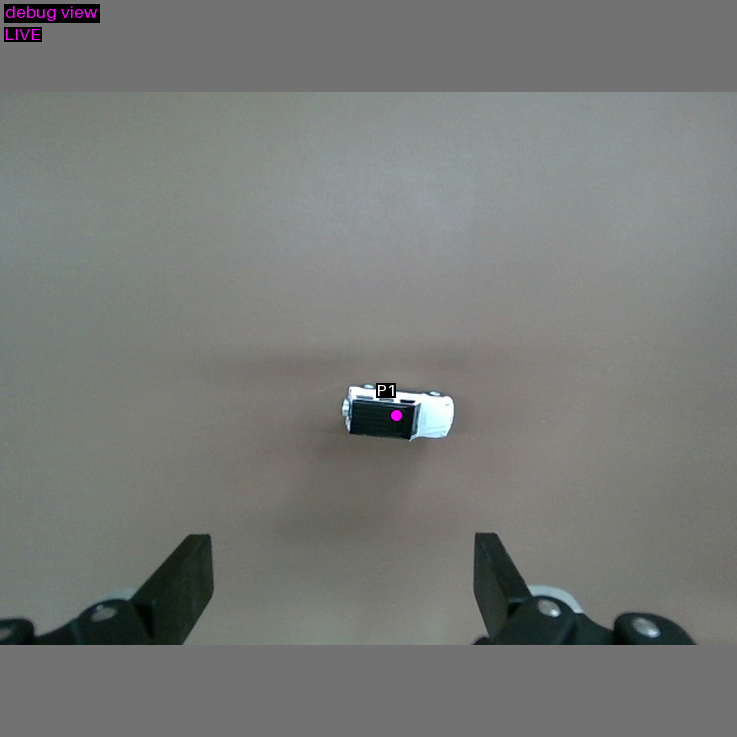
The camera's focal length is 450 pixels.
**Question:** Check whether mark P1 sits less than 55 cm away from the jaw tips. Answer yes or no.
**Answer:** Yes

